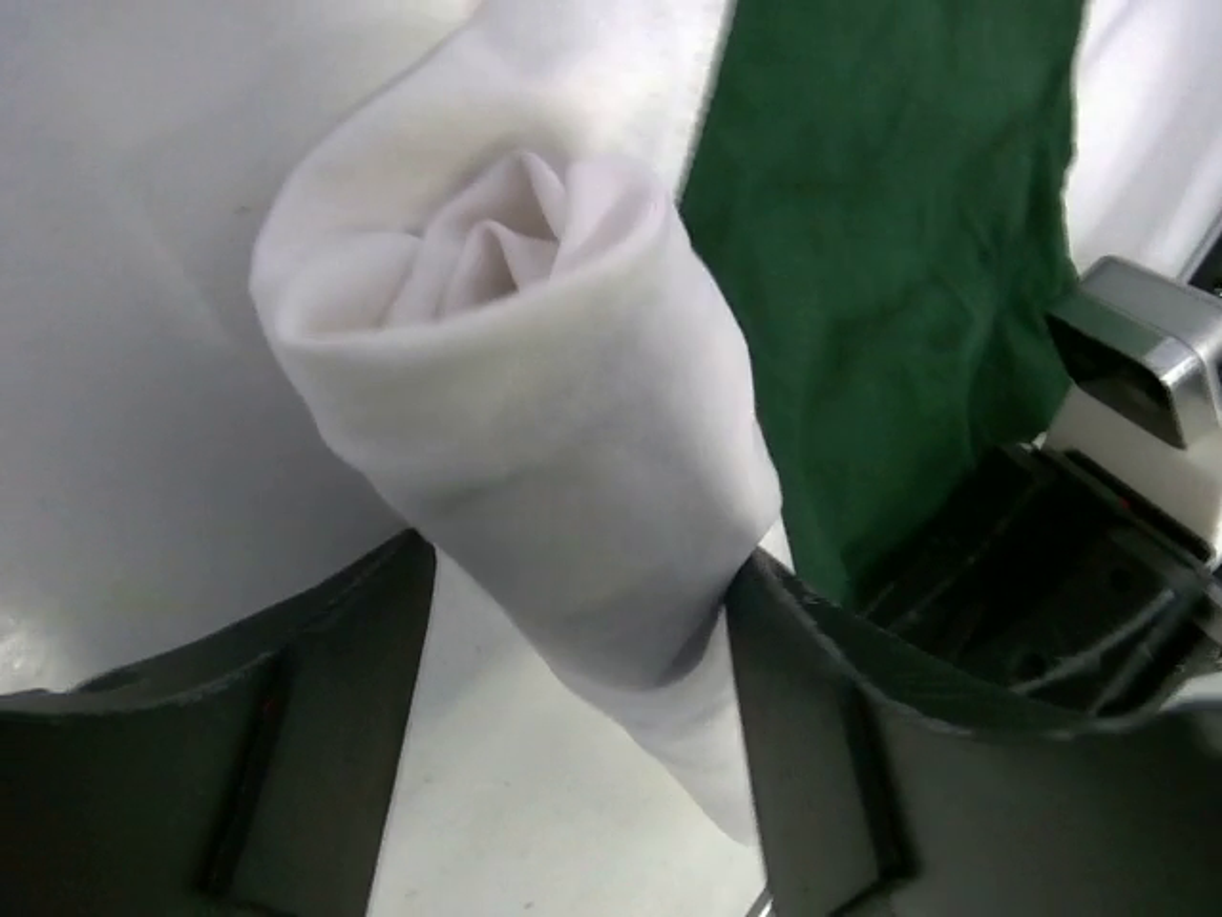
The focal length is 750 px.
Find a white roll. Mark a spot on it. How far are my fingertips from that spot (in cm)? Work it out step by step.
Where the fingertips would meet: pixel (578, 552), depth ~ 14.9 cm
White roll: pixel (499, 323), depth ~ 9.6 cm
Ahead = object depth - fingertip depth = 9.6 - 14.9 = -5.3 cm
Right of the fingertips ~ -0.8 cm
Down from the fingertips ~ -3.5 cm
Straight-line distance = sqrt(ahead**2 + right**2 + down**2) = sqrt((-5.3)**2 + (-0.8)**2 + (-3.5)**2) = 6.4 cm
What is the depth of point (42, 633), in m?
0.112
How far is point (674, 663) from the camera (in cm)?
14.2
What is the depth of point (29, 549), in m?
0.107
